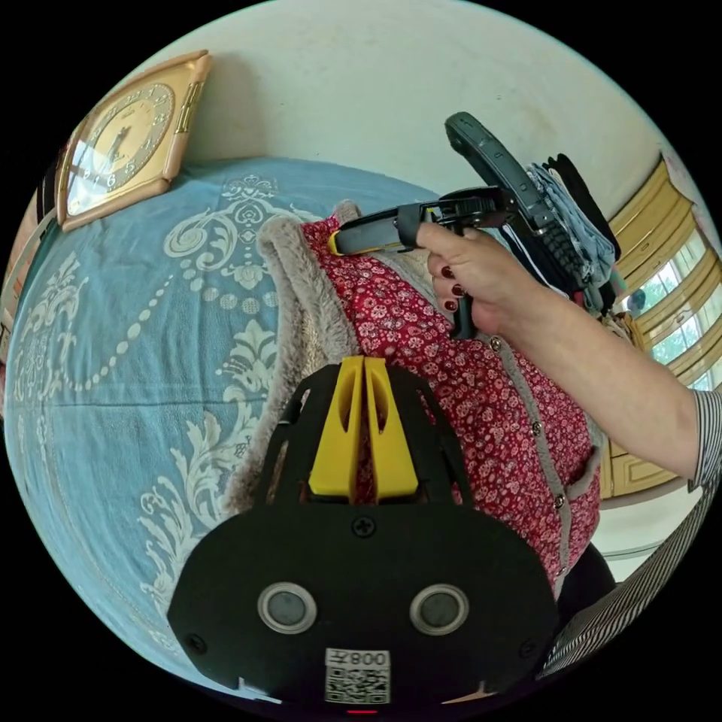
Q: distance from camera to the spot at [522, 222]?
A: 50.0 cm
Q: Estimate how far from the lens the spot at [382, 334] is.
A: 21.0 cm
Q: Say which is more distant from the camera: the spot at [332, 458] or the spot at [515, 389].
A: The spot at [515, 389]
